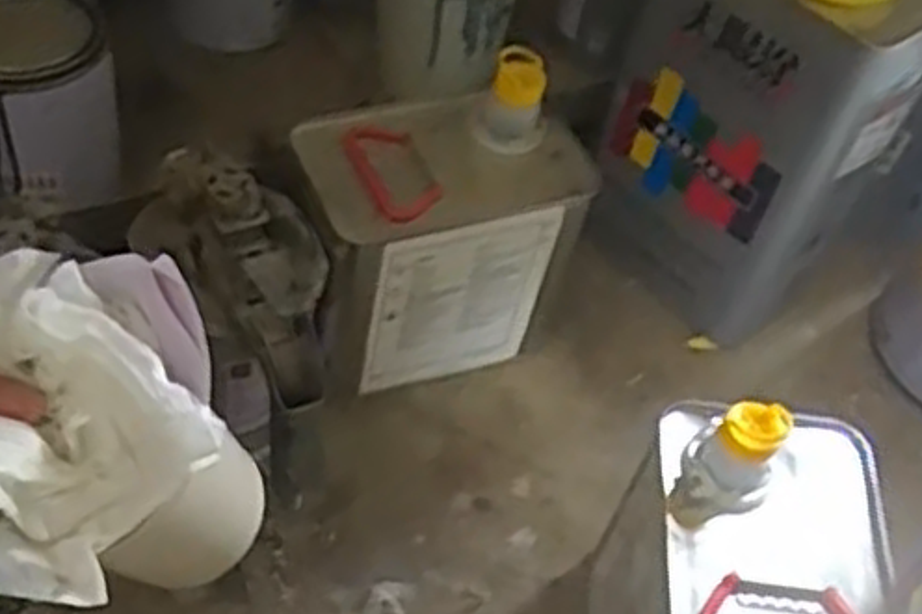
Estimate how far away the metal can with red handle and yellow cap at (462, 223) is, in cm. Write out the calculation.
Edge pixels: (324, 245), (598, 178)
Actual span ≈ 18.8 cm
Span in the image = √((598 - 324)² + (245 - 178)²) = 282 px
Focal length ≈ 1190 px
Distance = focal length × actual span / span in the image = 1190 × 18.8 / 282 = 79.3 cm
